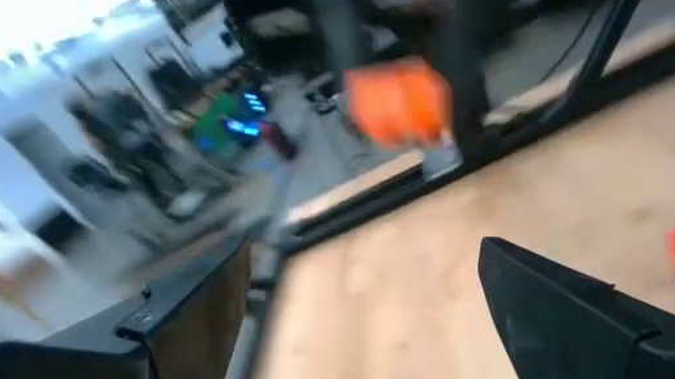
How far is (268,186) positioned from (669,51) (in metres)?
3.257

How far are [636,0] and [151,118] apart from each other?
4033 mm

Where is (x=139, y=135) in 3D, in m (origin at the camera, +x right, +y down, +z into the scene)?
(-1.871, -0.512, 3.954)

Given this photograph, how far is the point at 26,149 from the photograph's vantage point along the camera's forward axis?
3.795m

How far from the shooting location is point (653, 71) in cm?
56.9

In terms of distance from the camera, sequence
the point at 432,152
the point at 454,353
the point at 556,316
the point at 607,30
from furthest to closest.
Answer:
1. the point at 432,152
2. the point at 607,30
3. the point at 454,353
4. the point at 556,316

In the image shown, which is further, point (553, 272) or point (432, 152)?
point (432, 152)

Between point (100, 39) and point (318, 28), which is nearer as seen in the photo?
point (318, 28)

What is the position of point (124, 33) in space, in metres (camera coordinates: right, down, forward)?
(-1.860, -1.367, 3.637)

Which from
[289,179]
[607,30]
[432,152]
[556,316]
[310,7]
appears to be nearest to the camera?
[556,316]

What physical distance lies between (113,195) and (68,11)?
1.677m

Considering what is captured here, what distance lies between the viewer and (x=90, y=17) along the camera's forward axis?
11.714ft

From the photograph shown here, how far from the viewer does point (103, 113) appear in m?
3.832

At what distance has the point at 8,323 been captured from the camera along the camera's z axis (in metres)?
3.903

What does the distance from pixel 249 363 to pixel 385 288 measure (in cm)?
19.8

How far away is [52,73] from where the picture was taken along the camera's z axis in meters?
3.648

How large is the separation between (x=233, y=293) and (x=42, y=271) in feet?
16.390

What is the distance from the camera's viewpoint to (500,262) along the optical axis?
9.7 cm

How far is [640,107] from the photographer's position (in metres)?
0.549

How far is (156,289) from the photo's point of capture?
0.070 m

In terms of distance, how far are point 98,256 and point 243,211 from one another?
194.0 centimetres

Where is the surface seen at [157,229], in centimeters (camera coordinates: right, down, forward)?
(-181.1, 40.1, 423.8)

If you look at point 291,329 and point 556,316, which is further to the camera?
point 291,329
